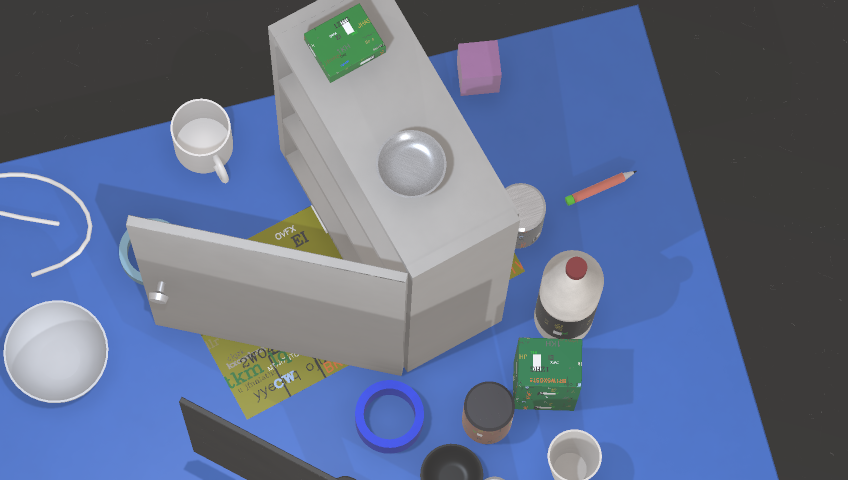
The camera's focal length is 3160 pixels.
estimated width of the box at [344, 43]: 0.09m
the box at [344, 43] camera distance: 4.17m
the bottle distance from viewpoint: 4.47m
